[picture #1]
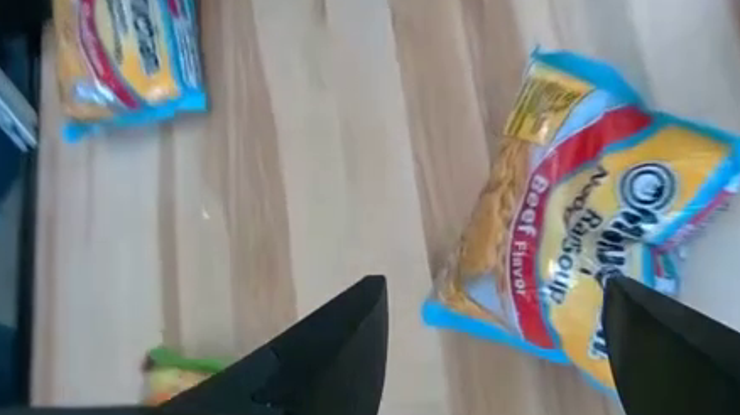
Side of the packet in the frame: right.
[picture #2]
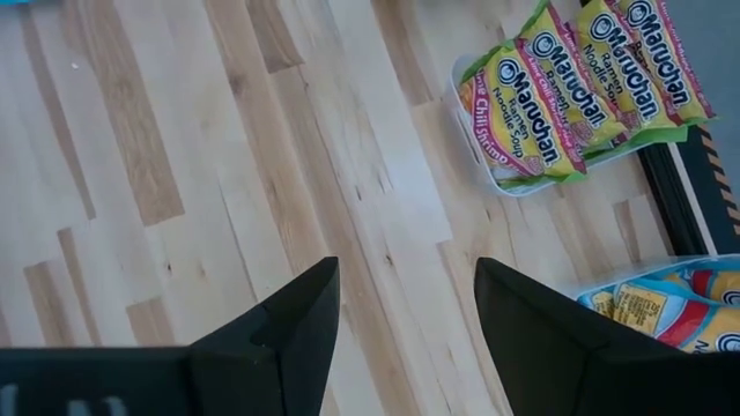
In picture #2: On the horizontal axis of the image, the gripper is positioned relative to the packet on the left.
